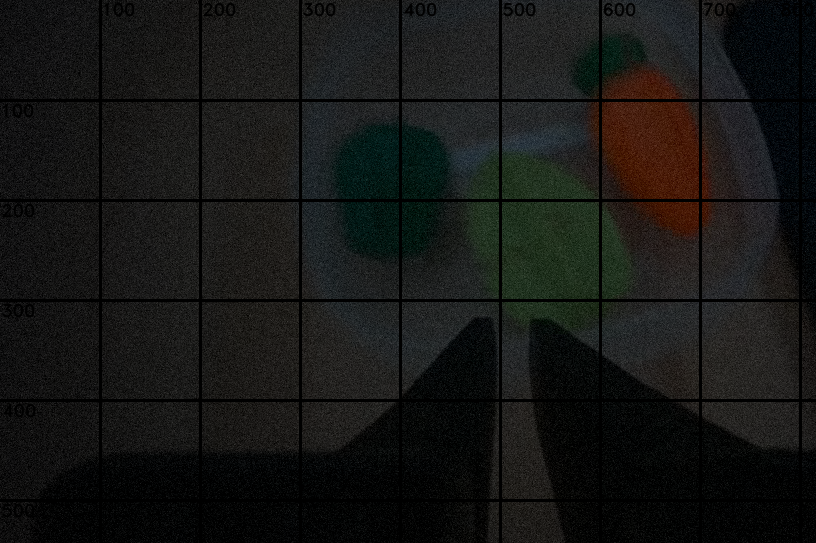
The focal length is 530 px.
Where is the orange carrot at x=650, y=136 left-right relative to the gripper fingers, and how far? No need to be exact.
Best guess: 6 cm right.
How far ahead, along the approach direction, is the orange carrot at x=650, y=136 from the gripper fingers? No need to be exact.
11 cm along the approach axis.
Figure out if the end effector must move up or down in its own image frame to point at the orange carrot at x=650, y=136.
Head up to aim at the orange carrot at x=650, y=136.
